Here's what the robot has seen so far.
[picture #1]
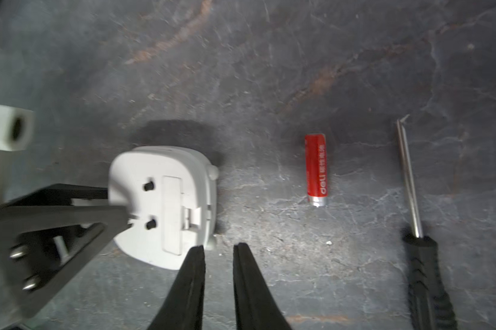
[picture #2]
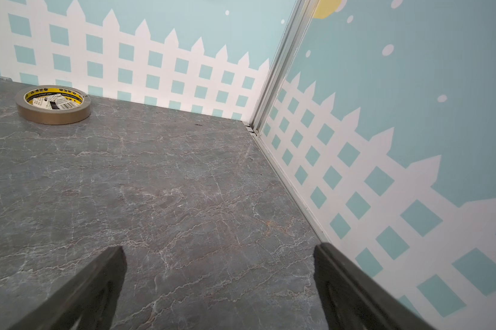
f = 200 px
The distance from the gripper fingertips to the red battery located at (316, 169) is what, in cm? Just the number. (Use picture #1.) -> 8.8
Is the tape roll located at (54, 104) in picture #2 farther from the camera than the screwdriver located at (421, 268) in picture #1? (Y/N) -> Y
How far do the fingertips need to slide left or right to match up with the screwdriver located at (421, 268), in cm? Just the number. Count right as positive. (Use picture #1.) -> 12.4
